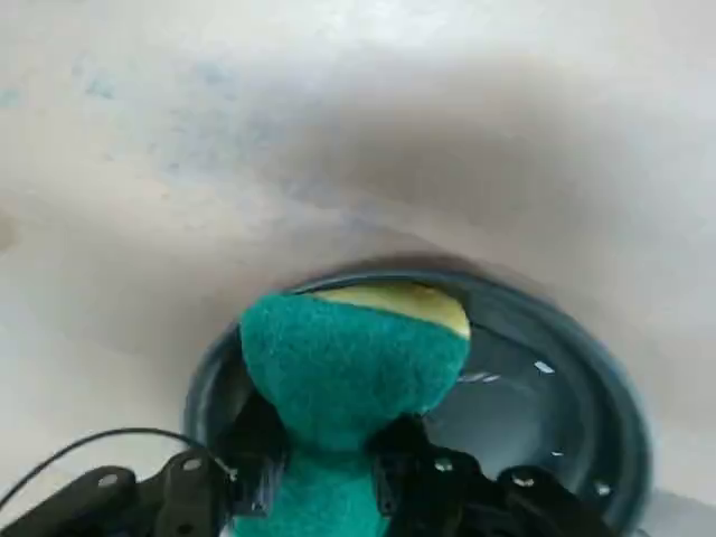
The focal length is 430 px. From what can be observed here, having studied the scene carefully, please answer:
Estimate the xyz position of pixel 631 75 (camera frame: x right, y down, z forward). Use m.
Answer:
(0.075, -0.055, 0.119)

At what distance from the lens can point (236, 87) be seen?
0.134m

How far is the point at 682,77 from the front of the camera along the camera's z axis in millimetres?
118

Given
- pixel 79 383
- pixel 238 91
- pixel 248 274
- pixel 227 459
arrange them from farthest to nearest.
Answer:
pixel 79 383
pixel 248 274
pixel 238 91
pixel 227 459

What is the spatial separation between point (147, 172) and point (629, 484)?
0.659ft

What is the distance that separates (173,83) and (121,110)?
2.2 centimetres

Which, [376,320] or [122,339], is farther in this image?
[122,339]

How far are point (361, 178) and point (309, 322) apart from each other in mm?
51

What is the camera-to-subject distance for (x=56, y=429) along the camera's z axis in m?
0.208

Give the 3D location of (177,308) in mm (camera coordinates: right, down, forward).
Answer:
(-73, 14, 170)

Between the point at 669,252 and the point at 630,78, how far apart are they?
5.6 cm

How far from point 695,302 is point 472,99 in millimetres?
101

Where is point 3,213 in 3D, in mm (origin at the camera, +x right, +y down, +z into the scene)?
(-135, -23, 162)

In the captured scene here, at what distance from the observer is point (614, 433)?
0.494 feet

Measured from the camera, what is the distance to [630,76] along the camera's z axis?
0.119 metres

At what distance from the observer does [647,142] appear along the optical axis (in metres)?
0.126

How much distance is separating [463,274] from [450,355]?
0.113 ft

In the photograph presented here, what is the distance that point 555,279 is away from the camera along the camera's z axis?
14.6 centimetres

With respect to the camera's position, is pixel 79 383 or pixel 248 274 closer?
pixel 248 274

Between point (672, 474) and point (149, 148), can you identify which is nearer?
point (149, 148)

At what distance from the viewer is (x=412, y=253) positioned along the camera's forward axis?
0.149 metres

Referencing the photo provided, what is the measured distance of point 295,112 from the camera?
0.442 ft

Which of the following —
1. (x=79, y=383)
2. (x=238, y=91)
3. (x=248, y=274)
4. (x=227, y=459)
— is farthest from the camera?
(x=79, y=383)
